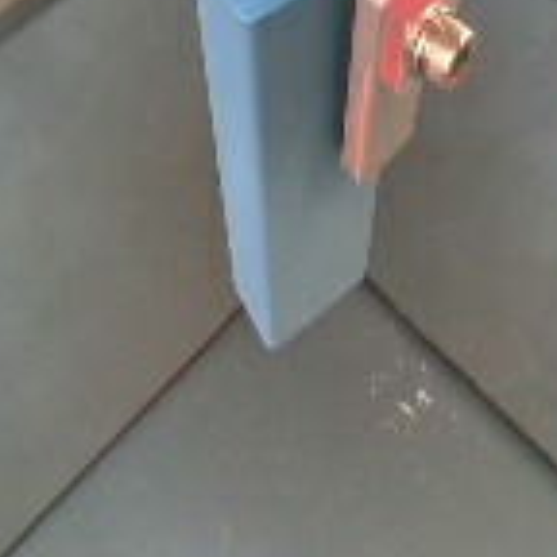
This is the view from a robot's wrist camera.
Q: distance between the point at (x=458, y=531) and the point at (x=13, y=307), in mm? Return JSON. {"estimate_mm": 308}
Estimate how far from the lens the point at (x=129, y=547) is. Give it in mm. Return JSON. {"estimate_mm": 407}
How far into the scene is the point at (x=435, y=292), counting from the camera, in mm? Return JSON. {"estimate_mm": 445}
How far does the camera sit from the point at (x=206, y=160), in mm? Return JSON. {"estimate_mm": 451}
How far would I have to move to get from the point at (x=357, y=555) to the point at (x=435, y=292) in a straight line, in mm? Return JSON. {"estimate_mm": 149}
